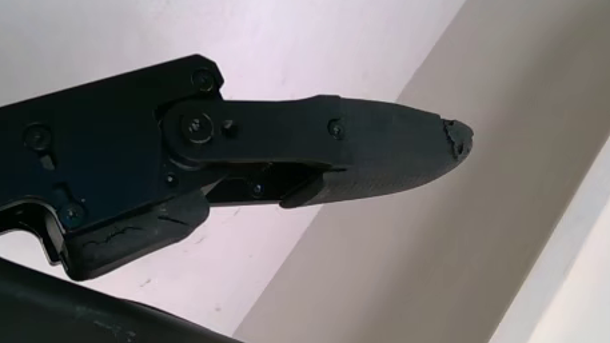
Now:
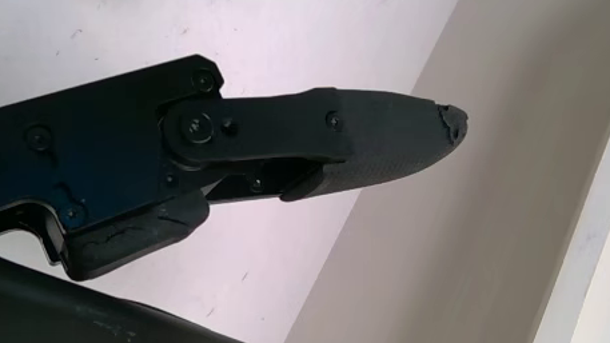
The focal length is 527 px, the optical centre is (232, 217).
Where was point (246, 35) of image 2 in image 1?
out of view
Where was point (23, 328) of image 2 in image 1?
on the gripper
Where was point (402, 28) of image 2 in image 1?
out of view
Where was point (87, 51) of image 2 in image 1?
out of view
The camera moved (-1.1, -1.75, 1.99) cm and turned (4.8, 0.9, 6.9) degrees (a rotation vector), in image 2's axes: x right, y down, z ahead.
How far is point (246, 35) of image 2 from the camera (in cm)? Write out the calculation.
Same point in image 1: out of view, so can't triangulate
Depth ~ 35.1 cm
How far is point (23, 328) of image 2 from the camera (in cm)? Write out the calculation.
Same point in image 1: it moves with the camera, so can't triangulate
Depth ~ 6.1 cm
